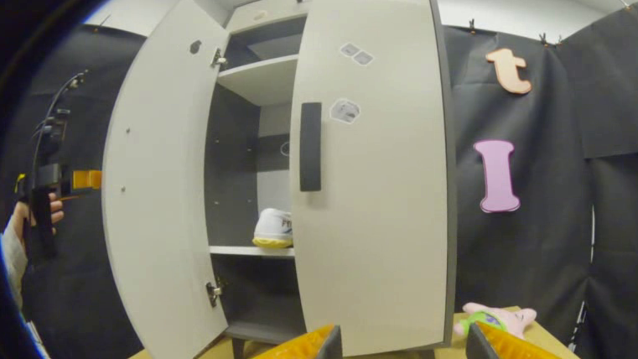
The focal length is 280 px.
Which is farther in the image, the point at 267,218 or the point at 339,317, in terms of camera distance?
the point at 267,218

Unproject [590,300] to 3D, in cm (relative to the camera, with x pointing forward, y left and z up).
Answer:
(56.4, -110.8, -53.9)

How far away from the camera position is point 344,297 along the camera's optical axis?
39.7cm

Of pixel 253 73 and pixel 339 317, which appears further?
pixel 253 73

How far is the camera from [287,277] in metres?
0.716

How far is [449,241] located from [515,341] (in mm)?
343

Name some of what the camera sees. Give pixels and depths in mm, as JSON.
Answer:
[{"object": "shoe cabinet", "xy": [260, 80], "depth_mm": 630}, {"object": "white shoe", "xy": [273, 228], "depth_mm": 483}, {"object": "dark handle", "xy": [310, 147], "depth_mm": 396}]

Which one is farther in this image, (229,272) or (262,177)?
(262,177)

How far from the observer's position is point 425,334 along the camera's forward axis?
374mm

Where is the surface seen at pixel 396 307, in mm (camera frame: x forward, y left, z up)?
(387, -121, -242)

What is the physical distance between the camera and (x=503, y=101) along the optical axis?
0.856m

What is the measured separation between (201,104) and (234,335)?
0.549 m

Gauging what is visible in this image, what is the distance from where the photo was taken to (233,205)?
2.204ft

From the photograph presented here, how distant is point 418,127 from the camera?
415mm

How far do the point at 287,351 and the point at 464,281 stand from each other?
0.943 m

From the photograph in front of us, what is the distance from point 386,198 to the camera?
0.407 meters

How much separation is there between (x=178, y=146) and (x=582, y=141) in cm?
134.0

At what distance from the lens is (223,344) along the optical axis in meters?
0.571
